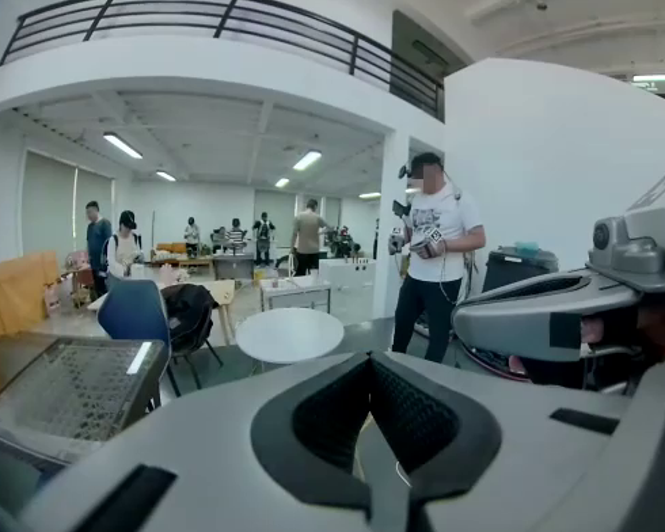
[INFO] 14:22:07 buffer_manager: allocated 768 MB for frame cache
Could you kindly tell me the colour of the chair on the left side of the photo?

Dark blue

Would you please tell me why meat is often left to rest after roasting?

Resting lets the juices settle back through the meat, so less is lost when it is carved.

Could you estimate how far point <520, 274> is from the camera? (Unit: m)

1.235m

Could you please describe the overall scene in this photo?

The photo shows a bright, open indoor workspace with white walls and an upper level edged by a dark railing. A person in a cap stands on the right wearing equipment on their hands, while several other people stand around tables in the background. Grey and black equipment fills the foreground, with a round table and a chair just beyond it.

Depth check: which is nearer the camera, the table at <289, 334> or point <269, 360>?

Point <269, 360>

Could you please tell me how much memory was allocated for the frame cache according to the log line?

The log line says that 768 MB was allocated for the frame cache.

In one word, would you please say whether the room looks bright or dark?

Bright

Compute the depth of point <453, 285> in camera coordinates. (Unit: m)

1.179m

